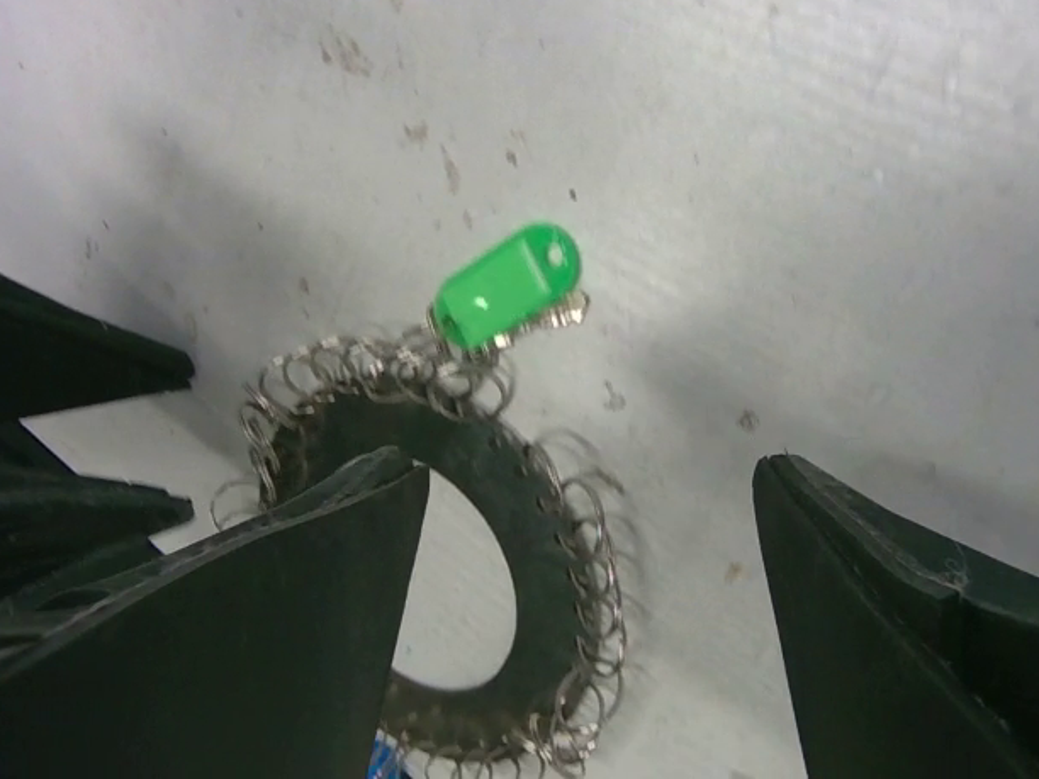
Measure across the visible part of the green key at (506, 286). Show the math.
True size ≈ 2.2 cm
Opposite edges: (484, 254), (528, 319)
Size in the image = √((528 − 484)² + (319 − 254)²) = 78 px
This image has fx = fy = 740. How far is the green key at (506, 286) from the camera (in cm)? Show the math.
Depth = focal length × true size ÷ size in the image = 740 × 2.2 ÷ 78 = 20.9 cm
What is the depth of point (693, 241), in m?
0.184
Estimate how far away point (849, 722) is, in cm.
9.3
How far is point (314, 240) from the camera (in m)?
0.238
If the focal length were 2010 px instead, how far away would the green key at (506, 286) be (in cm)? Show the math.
Depth = focal length × true size ÷ size in the image = 2010 × 2.2 ÷ 78 = 56.7 cm
